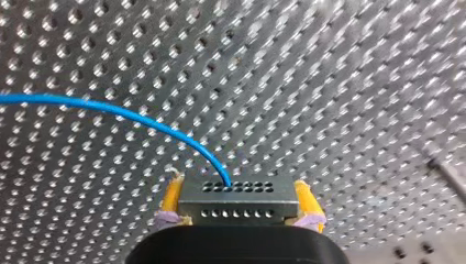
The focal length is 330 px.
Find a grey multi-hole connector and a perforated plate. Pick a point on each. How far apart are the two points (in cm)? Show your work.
Grey multi-hole connector: at (256, 202), depth ≈ 11.6 cm
Perforated plate: at (312, 86), depth ≈ 26.1 cm
Gap across the image ≈ 8.4 cm
Depth gap = 26.1 - 11.6 = 14.5 cm
Distance = sqrt(gap across the image^2 + depth gap^2) = sqrt(8.4^2 + 14.5^2) = 16.8 cm
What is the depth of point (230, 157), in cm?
29.7
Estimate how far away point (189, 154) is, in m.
0.29
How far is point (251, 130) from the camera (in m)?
0.28
